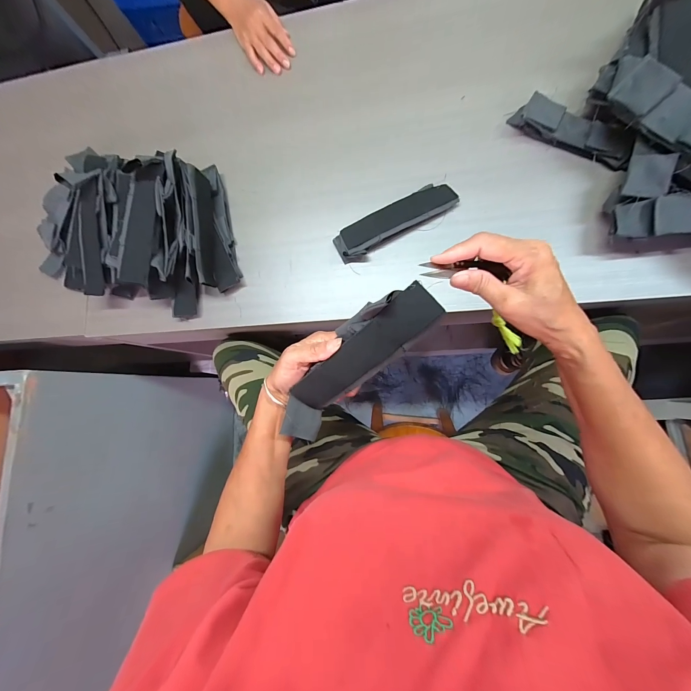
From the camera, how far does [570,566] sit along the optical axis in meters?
0.20

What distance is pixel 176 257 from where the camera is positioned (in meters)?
0.47

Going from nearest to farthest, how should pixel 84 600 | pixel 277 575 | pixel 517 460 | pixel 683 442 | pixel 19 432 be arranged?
pixel 277 575 → pixel 517 460 → pixel 19 432 → pixel 84 600 → pixel 683 442

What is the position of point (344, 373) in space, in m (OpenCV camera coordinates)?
(-0.001, 0.029, 0.309)

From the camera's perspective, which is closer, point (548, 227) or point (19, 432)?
point (548, 227)

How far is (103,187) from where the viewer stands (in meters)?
0.47

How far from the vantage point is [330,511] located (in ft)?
0.86

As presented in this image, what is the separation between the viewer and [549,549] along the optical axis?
0.21 m

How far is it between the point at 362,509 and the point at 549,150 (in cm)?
56.0

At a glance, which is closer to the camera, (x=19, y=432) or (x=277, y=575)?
(x=277, y=575)

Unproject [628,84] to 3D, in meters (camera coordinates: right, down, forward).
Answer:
(0.346, -0.319, 0.362)

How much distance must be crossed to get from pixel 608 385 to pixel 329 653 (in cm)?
27.9

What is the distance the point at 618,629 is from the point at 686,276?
1.502 feet

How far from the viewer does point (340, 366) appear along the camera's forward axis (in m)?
0.31

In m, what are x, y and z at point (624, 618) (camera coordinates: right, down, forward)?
(0.167, 0.163, 0.177)

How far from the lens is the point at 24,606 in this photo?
1.778 ft

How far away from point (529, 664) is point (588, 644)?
4.1cm

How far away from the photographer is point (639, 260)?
41.0 centimetres

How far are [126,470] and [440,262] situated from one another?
2.846 ft

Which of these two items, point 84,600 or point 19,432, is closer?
point 19,432

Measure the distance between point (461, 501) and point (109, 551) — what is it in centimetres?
82.6

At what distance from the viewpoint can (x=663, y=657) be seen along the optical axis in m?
0.16

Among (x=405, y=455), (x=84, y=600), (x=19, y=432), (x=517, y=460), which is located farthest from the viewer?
(x=84, y=600)
